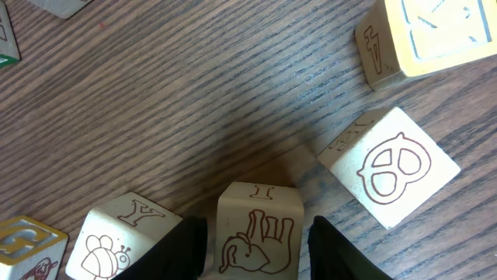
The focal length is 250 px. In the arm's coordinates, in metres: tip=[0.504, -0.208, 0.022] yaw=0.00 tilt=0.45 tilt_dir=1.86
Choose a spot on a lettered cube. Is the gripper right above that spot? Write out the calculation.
Lettered cube: at (33, 242)
Going straight down, the gripper lands at: (246, 229)
Offset right in the picture ≈ -0.104 m
Offset up in the picture ≈ -0.017 m
Picture right, in the arm's axes = (cos(yaw), sin(yaw)) = (cos(0.00), sin(0.00)) = (1.000, 0.000)
Picture up, in the arm's axes = (-sin(yaw), cos(yaw)) = (0.000, 1.000)
Move = offset right × picture right + offset up × picture up = -0.104 × (1.000, 0.000) + (-0.017) × (0.000, 1.000) = (-0.104, -0.017) m
Target = tip + move = (0.504, -0.208) + (-0.104, -0.017) = (0.400, -0.225) m
Length of the move = √((-0.104)² + (-0.017)²) = 0.105 m
Lined up (within 0.02 m)? 0.105 ≥ 0.02, so no
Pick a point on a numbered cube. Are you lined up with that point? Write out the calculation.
Numbered cube: at (422, 36)
Going straight down, the gripper lands at: (246, 229)
Offset right in the picture ≈ 0.055 m
Offset up in the picture ≈ 0.067 m
Picture right, in the arm's axes = (cos(yaw), sin(yaw)) = (cos(0.00), sin(0.00)) = (1.000, 0.000)
Picture up, in the arm's axes = (-sin(yaw), cos(yaw)) = (0.000, 1.000)
Move = offset right × picture right + offset up × picture up = 0.055 × (1.000, 0.000) + 0.067 × (0.000, 1.000) = (0.055, 0.067) m
Target = tip + move = (0.504, -0.208) + (0.055, 0.067) = (0.559, -0.141) m
Length of the move = √(0.055² + 0.067²) = 0.087 m
Lined up (within 0.02 m)? 0.087 ≥ 0.02, so no
